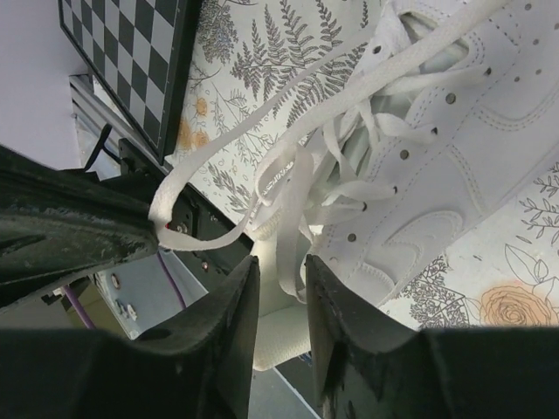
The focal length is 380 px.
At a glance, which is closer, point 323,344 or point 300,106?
point 323,344

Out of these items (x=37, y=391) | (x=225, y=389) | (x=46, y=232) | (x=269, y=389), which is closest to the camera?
(x=37, y=391)

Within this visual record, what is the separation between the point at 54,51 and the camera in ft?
2.008

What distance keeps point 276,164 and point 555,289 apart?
163 millimetres

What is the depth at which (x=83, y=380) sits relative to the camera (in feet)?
0.103

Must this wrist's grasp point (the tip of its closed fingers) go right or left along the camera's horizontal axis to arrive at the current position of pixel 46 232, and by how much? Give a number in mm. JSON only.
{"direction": "left", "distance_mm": 73}

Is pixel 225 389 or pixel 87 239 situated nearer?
pixel 225 389

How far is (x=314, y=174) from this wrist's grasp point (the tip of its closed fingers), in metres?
0.037

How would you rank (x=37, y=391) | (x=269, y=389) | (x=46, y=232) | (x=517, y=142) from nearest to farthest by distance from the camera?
(x=37, y=391) → (x=46, y=232) → (x=517, y=142) → (x=269, y=389)

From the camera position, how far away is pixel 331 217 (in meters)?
0.155

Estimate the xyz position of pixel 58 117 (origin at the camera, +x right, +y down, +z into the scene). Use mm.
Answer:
(-395, -165, 677)

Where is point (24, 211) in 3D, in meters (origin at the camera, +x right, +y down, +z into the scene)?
(-0.074, 0.001, 0.109)

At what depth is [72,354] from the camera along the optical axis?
0.033m

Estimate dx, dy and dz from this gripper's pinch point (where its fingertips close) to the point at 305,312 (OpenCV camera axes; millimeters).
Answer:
(14, 41, 74)

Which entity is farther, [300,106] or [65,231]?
[300,106]

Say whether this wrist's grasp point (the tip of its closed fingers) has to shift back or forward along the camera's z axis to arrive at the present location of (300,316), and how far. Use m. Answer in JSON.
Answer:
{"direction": "forward", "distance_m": 0.072}

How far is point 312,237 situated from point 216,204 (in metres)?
0.277

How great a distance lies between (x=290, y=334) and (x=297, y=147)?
0.380ft

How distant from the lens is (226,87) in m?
0.346

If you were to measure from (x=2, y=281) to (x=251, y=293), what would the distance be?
87 mm

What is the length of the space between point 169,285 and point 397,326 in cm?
57.0

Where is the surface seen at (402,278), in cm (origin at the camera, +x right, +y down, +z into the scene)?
(5.9, 3.3, 18.2)

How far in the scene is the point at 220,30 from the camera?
12.93 inches

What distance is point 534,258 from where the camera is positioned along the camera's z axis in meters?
0.198

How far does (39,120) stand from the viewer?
0.657 meters

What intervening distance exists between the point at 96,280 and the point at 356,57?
0.970 metres

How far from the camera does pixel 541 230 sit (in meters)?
0.192
